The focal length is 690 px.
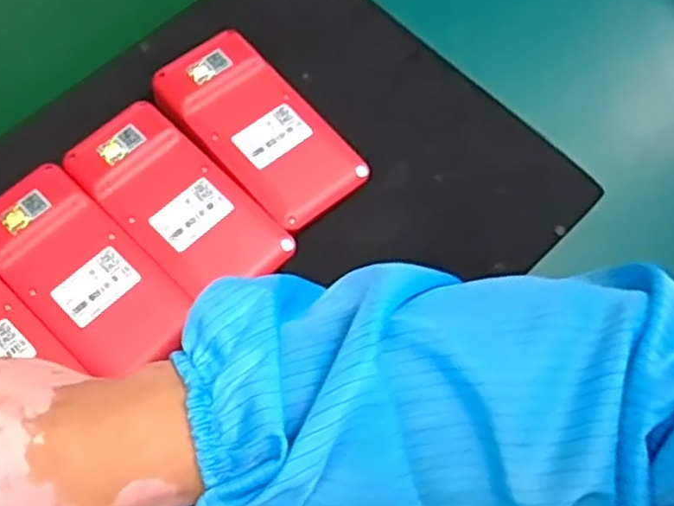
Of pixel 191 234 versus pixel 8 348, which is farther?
pixel 191 234

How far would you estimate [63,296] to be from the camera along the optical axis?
1.031ft

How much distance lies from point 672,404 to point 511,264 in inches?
5.66

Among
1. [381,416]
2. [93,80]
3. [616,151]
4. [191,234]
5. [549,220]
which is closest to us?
[381,416]

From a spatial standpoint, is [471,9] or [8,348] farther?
[471,9]

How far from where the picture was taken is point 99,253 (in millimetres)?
330

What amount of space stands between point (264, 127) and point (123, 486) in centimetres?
21.7

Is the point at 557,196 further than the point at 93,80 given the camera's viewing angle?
Yes

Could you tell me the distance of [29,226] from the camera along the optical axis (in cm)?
32.2

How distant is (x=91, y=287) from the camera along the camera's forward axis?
320 mm

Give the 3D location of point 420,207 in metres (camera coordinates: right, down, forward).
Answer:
(0.040, -0.024, 0.411)

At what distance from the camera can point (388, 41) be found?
456 millimetres

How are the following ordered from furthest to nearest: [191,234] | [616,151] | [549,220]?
[616,151] → [549,220] → [191,234]

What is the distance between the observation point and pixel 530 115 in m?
0.595

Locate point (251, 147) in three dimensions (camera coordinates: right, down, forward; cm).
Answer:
(-5.0, -5.6, 37.8)

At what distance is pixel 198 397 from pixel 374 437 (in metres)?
0.065

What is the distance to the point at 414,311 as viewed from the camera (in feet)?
0.971

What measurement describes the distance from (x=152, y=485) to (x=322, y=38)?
0.981 ft

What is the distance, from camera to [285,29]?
44.2 centimetres

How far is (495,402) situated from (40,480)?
16.8 cm

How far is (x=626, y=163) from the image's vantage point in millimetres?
571

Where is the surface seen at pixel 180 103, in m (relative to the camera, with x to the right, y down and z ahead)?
(-0.088, -0.082, 0.378)
